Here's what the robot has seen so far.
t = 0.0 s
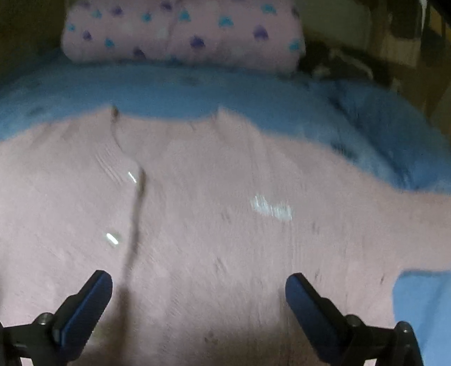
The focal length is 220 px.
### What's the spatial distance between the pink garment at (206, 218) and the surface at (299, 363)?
0.122 m.

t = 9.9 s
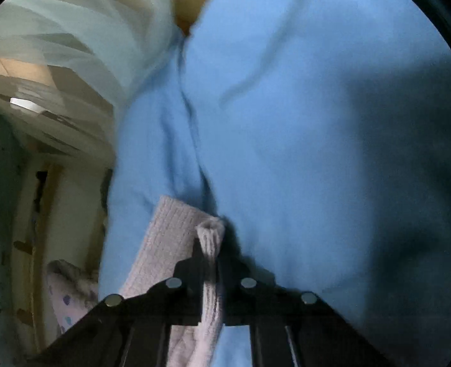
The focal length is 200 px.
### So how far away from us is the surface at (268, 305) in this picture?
0.063 m.

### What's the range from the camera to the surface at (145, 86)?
0.138 m.

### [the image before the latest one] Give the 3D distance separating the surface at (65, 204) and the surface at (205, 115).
0.230 m.

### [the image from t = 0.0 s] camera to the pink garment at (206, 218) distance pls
0.162 m.

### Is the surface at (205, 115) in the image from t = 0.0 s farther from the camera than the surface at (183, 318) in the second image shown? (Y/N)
Y.

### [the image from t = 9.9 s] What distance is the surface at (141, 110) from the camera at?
0.138 m.

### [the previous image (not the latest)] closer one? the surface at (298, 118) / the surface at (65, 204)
The surface at (65, 204).

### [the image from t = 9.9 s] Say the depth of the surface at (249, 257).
0.100 m.

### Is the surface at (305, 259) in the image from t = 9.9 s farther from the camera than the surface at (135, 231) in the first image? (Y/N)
N.

